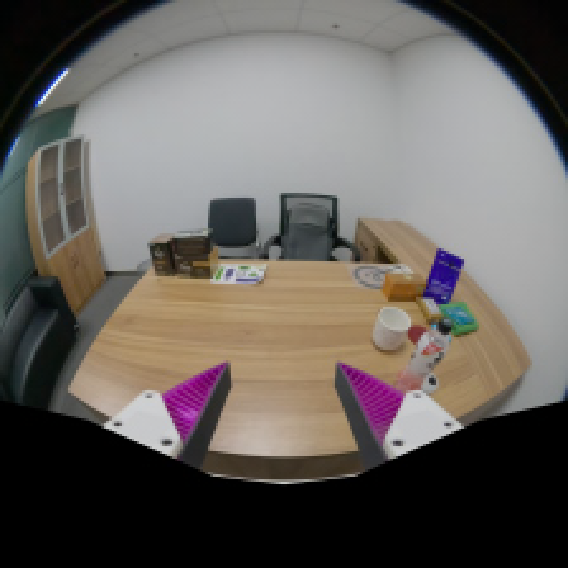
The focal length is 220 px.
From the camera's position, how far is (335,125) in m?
1.440

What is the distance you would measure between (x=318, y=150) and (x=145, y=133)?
1.579 m

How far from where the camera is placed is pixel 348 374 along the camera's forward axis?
135 mm

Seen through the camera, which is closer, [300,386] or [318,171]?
[300,386]

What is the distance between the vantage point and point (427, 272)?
0.889 meters

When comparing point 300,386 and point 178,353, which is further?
point 178,353

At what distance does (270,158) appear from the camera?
1.597m

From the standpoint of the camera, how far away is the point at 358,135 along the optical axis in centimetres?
147.8

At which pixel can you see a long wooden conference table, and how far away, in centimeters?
[267,325], 60.7 centimeters

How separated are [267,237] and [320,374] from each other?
1630 mm

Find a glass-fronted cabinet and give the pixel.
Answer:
(64,216)

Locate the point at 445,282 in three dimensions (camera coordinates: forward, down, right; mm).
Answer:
(663, -2, 595)

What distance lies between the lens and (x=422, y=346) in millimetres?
342

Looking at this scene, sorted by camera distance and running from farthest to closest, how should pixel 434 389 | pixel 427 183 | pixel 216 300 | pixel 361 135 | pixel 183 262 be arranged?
pixel 361 135, pixel 427 183, pixel 183 262, pixel 216 300, pixel 434 389

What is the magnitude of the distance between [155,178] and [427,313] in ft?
7.128

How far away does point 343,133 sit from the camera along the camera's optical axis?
4.834 feet

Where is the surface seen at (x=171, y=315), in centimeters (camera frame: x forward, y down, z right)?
(61.8, 10.0, -35.0)

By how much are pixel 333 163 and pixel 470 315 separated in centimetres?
154.6

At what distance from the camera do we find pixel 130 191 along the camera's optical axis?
5.300 feet
